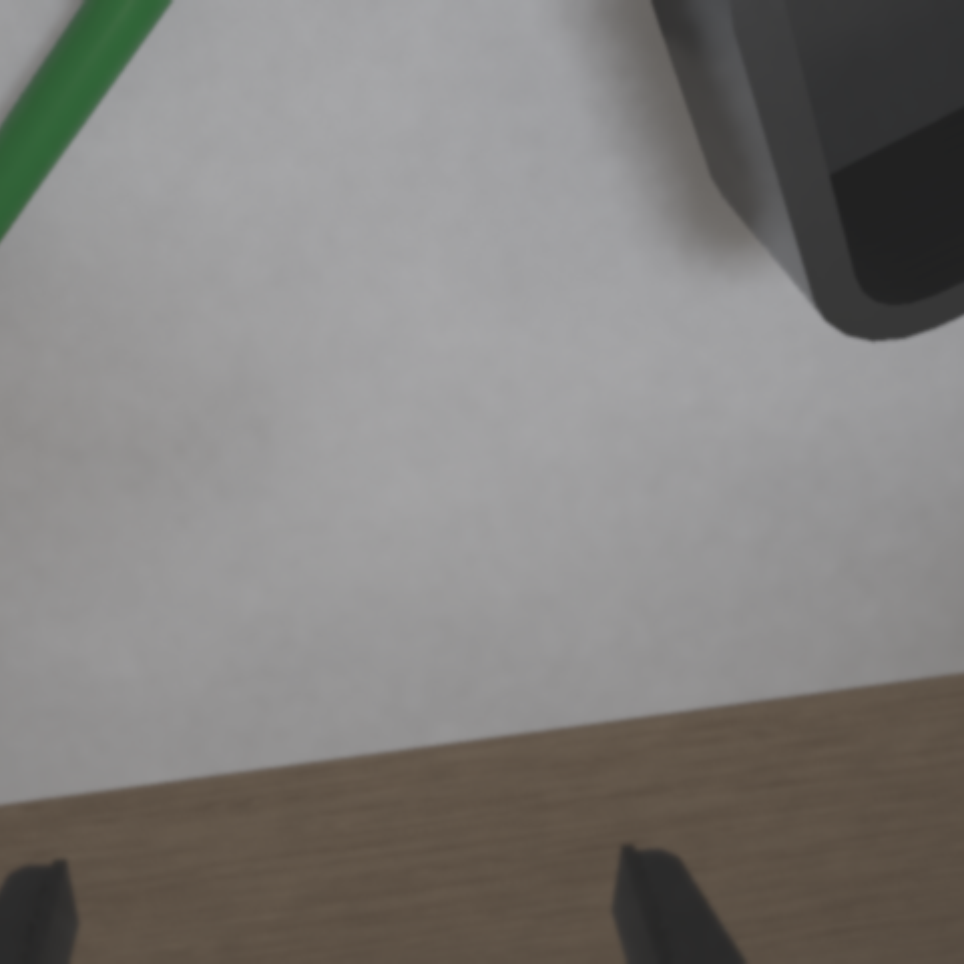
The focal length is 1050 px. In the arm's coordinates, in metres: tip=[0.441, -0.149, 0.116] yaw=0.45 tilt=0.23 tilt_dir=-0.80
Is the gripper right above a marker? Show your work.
Marker: pixel (31, 141)
Spot straight below the gripper: (276, 160)
Gap right in the image ≈ -0.046 m
Gap up in the image ≈ 0.011 m
Image right, in the arm's axes = (cos(yaw), sin(yaw)) = (cos(0.45), sin(0.45)) = (0.900, 0.435)
Image up, in the arm's axes = (-sin(yaw), cos(yaw)) = (-0.435, 0.900)
Move = gap right · image right + gap up · image up = -0.046 · (0.900, 0.435) + 0.011 · (-0.435, 0.900) = (-0.046, -0.010) m
Target = tip + move = (0.441, -0.149) + (-0.046, -0.010) = (0.395, -0.159) m
Length of the move = √((-0.046)² + (-0.010)²) = 0.047 m
Lined up (within 0.02 m)? 0.047 ≥ 0.02, so no
